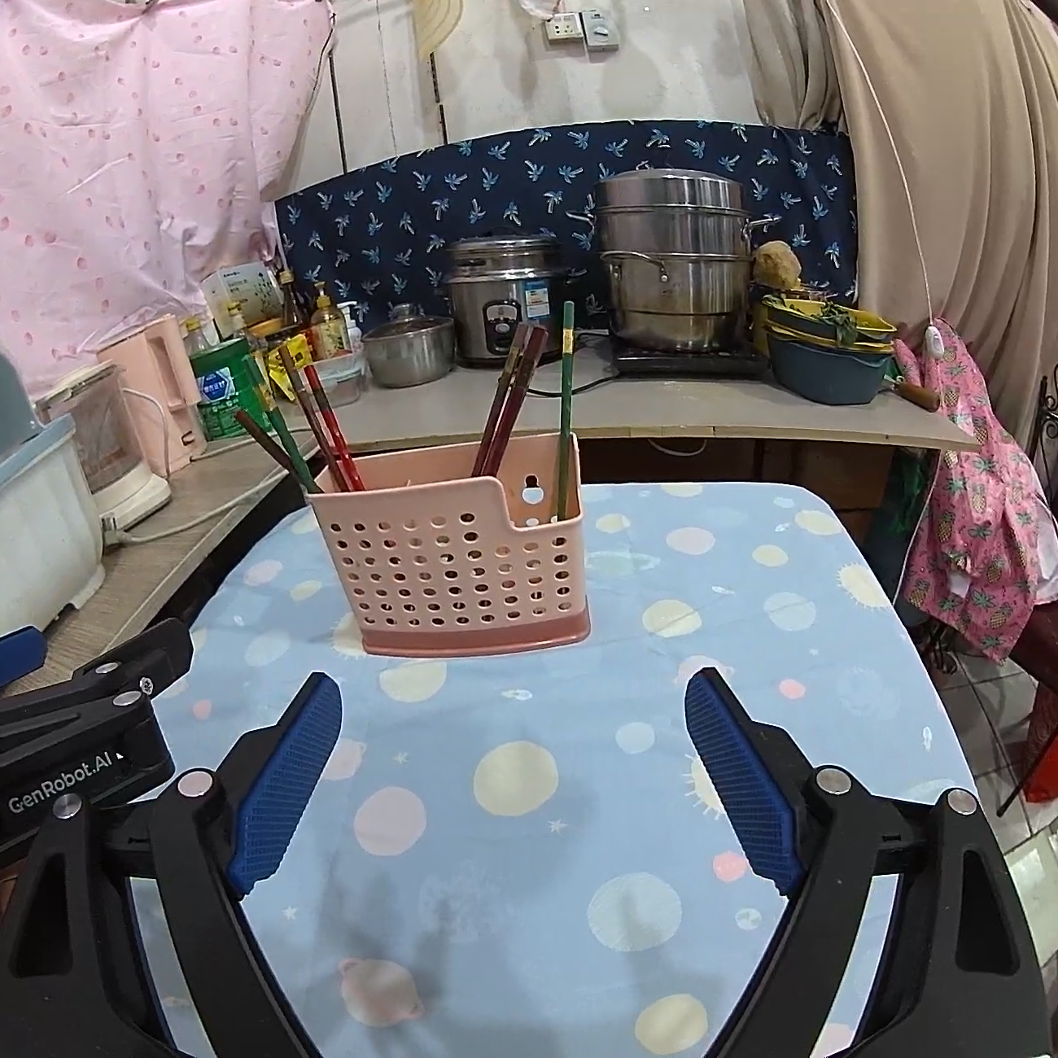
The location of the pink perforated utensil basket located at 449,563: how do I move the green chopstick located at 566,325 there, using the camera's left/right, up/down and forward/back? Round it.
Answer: Left 0.08 metres, down 0.17 metres, forward 0.01 metres
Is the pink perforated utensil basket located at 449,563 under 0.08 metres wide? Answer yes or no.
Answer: No
